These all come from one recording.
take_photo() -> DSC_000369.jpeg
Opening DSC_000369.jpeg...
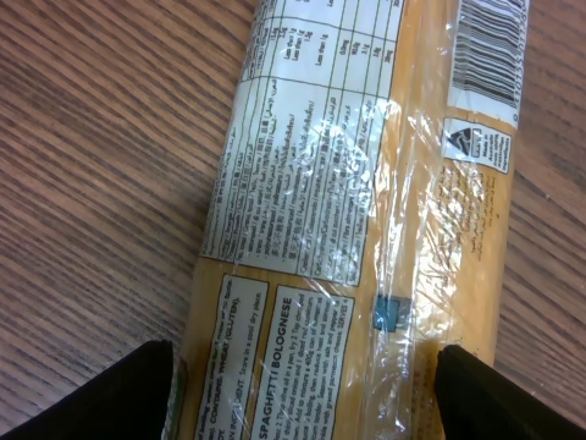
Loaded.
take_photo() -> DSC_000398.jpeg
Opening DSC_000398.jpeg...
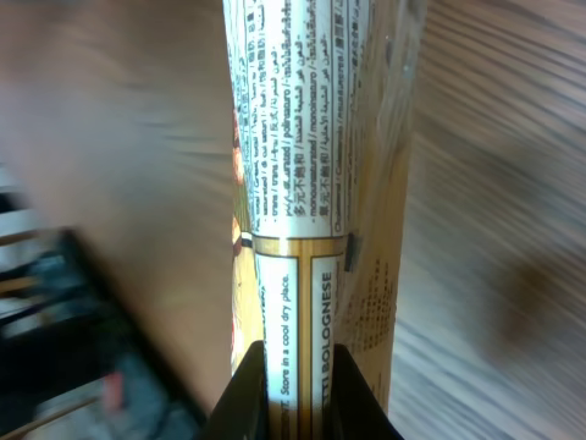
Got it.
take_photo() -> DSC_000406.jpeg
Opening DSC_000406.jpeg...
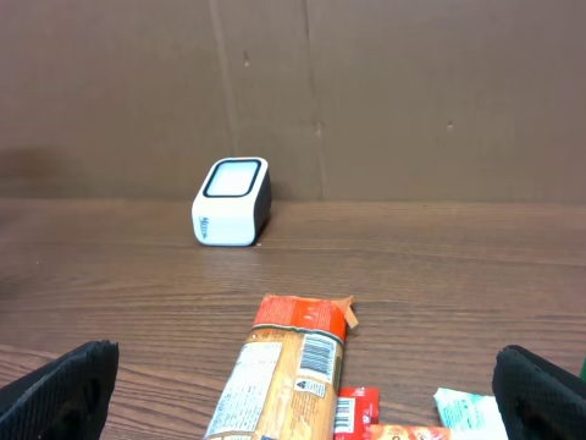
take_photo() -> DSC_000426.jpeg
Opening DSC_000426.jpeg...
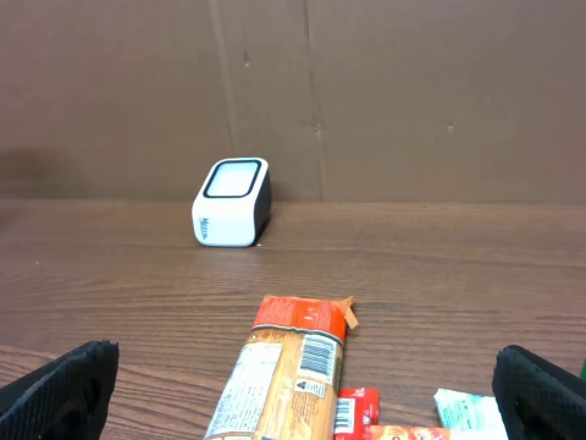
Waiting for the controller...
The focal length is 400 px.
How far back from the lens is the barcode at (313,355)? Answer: 30.9cm
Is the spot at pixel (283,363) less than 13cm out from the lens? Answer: nope
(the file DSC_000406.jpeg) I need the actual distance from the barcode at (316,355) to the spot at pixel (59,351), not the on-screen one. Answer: 26.3cm
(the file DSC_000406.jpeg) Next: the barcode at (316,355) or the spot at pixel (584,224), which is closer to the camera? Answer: the barcode at (316,355)
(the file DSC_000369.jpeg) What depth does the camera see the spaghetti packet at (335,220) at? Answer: 9.4cm
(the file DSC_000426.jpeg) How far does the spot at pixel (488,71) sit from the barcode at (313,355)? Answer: 42.9cm
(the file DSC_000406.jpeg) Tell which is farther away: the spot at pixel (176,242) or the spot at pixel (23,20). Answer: the spot at pixel (23,20)
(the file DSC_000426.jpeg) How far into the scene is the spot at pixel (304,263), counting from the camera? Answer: 48.7cm
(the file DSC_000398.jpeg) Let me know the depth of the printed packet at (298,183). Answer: 6.8cm
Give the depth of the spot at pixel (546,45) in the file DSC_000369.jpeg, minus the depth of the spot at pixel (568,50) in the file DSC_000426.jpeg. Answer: -32.5cm
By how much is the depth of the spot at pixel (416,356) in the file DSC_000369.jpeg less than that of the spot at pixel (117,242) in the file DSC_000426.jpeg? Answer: 50.8cm
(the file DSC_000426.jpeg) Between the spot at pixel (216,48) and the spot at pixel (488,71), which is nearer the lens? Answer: the spot at pixel (488,71)
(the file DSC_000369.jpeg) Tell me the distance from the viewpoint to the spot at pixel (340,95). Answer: 9.9cm
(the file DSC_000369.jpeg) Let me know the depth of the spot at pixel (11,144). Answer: 12.2cm
